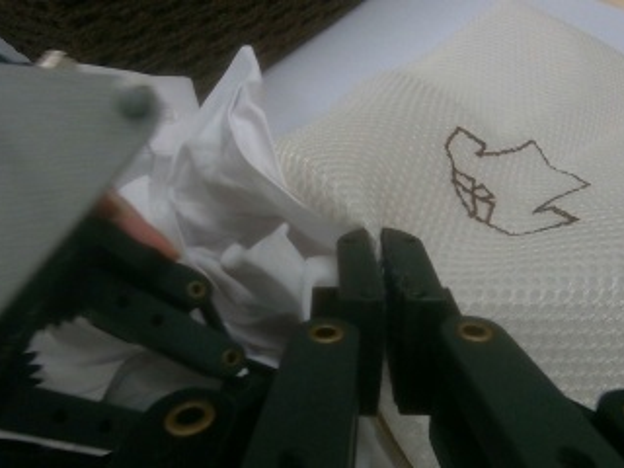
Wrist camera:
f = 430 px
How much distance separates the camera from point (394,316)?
8.0 centimetres
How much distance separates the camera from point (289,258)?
13.5 centimetres
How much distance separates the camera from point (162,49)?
27.5 centimetres
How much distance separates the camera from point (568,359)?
14.3 centimetres
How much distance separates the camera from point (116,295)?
12.2 centimetres
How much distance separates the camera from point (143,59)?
27.0 centimetres
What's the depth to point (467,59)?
29.1 centimetres
